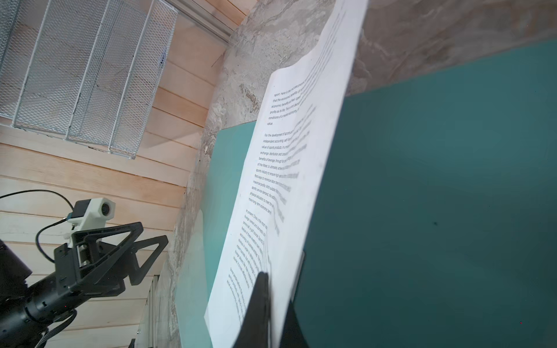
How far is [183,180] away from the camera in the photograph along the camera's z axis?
60.9cm

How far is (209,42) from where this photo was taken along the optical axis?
0.58 metres

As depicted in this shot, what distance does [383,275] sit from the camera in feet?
0.31

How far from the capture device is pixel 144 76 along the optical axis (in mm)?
426

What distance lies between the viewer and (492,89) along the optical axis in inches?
3.10

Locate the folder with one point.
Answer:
(299, 277)

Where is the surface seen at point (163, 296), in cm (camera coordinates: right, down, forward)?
(-23.5, 27.1, 44.7)

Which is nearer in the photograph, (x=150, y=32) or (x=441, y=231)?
(x=441, y=231)

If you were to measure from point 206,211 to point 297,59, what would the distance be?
263 mm

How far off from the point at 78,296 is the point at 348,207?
13.35 inches

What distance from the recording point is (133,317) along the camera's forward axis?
23.63 inches

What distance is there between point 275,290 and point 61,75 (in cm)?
51.8

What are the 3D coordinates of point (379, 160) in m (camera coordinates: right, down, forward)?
(0.064, -0.006, 0.110)

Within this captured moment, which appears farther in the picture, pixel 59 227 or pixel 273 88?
pixel 59 227

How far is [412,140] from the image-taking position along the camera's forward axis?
0.322ft

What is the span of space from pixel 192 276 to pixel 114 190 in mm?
379

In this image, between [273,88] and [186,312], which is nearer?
[273,88]

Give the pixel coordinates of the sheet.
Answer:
[289,168]

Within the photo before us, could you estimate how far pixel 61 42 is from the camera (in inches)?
13.66
